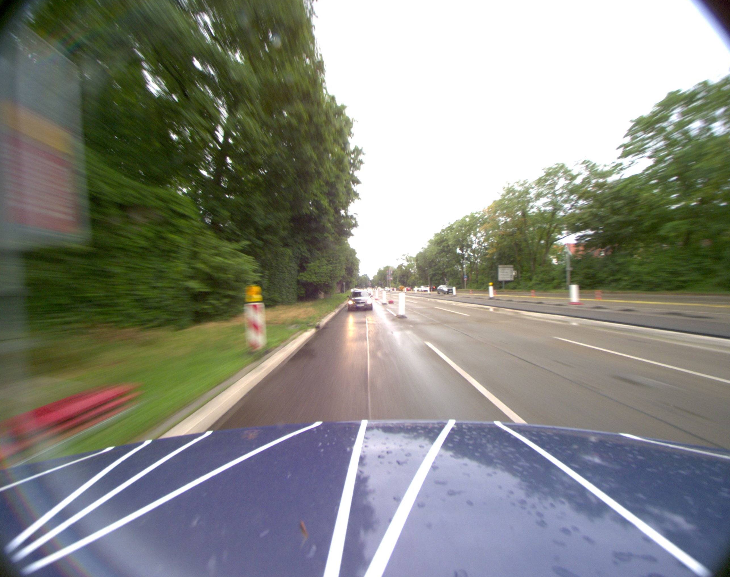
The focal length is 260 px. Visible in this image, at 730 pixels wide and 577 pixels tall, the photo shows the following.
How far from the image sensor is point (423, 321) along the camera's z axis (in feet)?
38.4

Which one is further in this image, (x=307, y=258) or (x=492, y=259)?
(x=492, y=259)

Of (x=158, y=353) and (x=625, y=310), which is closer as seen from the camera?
(x=158, y=353)

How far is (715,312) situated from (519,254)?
32.9 meters

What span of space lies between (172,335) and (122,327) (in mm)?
1263

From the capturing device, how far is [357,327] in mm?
10801

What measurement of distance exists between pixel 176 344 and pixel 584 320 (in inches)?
575

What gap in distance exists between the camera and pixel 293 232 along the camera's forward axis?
22497mm

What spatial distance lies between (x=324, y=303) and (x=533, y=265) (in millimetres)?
34217

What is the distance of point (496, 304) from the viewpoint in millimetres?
19328

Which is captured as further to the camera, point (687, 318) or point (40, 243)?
point (687, 318)

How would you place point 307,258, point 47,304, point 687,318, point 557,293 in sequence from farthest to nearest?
1. point 557,293
2. point 307,258
3. point 687,318
4. point 47,304

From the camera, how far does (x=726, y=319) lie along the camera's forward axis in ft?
30.8

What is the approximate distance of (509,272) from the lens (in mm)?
43947

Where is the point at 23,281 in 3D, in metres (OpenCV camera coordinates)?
(-5.87, -0.12, 4.46)

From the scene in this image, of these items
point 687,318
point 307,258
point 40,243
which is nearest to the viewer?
point 40,243

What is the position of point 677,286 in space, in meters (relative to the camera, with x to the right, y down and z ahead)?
(25.54, -0.20, 21.14)

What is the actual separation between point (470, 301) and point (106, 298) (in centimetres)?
2306

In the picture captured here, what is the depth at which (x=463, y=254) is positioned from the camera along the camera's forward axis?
60054 millimetres

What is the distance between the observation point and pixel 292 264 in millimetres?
20036

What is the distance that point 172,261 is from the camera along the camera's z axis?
8325mm

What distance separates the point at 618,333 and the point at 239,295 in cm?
1338

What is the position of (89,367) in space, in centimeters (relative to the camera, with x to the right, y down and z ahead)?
(-504, 145, 472)
